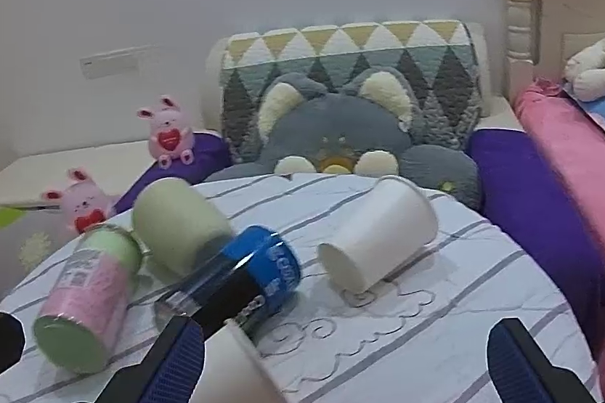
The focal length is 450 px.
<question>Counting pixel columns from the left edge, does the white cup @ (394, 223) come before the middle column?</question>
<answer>no</answer>
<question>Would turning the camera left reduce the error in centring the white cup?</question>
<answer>no</answer>
